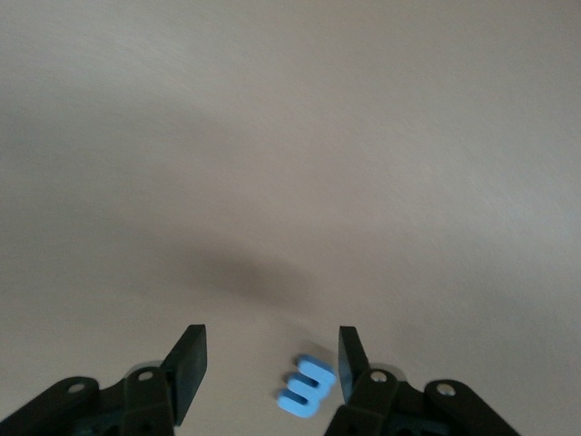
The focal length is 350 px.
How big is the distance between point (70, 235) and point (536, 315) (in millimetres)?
283

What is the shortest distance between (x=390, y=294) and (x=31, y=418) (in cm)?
17.4

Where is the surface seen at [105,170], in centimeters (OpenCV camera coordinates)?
(-10.6, -2.9, 19.8)

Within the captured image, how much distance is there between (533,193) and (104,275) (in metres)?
0.254

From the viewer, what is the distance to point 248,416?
22.6 cm

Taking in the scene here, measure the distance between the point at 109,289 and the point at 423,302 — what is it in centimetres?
18.9

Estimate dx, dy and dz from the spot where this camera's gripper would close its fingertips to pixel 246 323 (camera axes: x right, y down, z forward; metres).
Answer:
(-0.018, 0.000, 0.050)

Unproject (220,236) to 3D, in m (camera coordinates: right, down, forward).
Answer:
(-0.043, 0.009, 0.205)

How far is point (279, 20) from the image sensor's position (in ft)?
0.603

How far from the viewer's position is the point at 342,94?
19.0cm

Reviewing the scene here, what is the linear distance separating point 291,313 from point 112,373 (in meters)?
0.121

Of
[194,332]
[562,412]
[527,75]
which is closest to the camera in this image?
[194,332]

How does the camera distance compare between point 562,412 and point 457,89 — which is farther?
point 562,412

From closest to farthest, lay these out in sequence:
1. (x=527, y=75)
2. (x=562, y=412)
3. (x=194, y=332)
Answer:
(x=194, y=332)
(x=527, y=75)
(x=562, y=412)

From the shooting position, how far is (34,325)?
0.215 metres

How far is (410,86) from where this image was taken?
0.621 feet

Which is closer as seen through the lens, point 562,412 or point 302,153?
point 302,153

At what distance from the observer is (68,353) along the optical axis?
219mm

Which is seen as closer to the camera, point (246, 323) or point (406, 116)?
point (406, 116)

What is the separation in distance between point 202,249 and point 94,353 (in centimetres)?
9.8

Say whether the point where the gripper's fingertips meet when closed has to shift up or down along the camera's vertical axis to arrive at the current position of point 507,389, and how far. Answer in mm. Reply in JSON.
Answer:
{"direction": "down", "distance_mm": 44}

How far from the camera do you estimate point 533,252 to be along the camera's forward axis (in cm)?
20.5

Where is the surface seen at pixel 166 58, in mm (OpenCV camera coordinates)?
(-68, -88, 188)

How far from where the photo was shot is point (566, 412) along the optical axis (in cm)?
22.3

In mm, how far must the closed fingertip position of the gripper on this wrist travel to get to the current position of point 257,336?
53

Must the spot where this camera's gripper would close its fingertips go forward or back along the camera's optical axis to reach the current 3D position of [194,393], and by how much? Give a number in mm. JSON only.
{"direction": "back", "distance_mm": 23}

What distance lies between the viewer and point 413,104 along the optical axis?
19.1 centimetres
